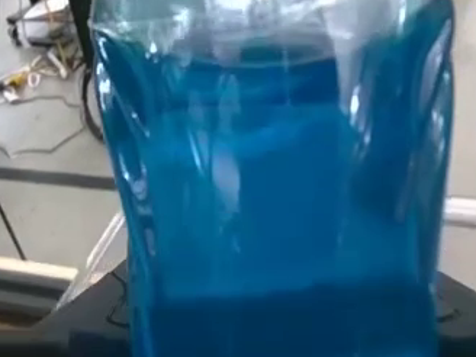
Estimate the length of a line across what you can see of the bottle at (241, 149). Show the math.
True size ≈ 4.8 cm
Edges: (109, 149), (449, 149)
Size in pixels = 449 - 109 = 340 px
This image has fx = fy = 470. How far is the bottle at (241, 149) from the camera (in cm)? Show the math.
Depth = focal length * true size / size in pixels = 470 * 4.8 / 340 = 6.6 cm
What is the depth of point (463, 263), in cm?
126.3
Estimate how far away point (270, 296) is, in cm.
6.1
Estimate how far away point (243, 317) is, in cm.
6.1
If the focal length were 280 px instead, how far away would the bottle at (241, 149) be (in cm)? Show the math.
Depth = focal length * true size / size in pixels = 280 * 4.8 / 340 = 4.0 cm
